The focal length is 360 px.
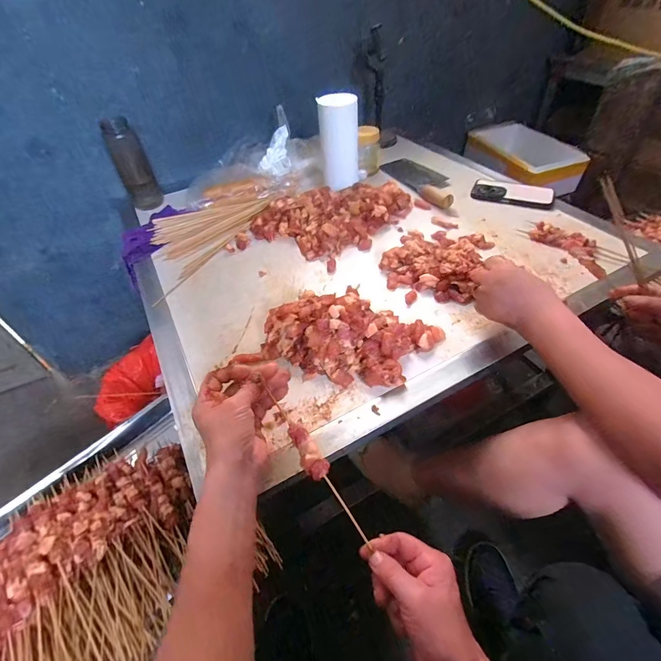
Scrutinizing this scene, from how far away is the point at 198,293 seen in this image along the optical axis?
0.65m

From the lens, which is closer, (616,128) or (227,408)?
(227,408)

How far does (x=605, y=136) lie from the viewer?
1.15 meters

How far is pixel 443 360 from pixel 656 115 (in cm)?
108.7

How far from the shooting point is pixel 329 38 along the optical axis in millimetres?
904

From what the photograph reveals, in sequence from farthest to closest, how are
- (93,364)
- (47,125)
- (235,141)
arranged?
1. (93,364)
2. (235,141)
3. (47,125)

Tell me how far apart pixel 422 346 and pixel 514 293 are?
0.14 metres

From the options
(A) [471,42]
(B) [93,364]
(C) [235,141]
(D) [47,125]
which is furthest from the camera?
(B) [93,364]

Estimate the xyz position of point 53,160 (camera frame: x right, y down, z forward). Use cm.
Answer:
(-62.6, -38.4, 80.6)

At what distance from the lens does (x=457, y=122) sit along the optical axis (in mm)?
1220

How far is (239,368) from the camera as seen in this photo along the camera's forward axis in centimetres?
41.8

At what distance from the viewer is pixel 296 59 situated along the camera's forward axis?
89.7 centimetres

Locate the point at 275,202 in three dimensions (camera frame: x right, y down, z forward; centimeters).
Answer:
(-11.6, -27.0, 75.0)

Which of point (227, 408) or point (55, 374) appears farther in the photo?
point (55, 374)

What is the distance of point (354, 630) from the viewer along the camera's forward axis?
69.2 centimetres

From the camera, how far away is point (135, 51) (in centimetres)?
75.2

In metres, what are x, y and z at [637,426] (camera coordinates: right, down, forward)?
(0.314, 0.098, 0.365)

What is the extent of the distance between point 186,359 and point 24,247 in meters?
0.71

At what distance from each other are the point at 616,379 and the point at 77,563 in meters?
0.70

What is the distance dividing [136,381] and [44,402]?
19.85 inches

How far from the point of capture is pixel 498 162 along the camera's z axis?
1.23 meters

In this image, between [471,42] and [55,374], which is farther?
[55,374]

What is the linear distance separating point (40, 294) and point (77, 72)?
22.86 inches
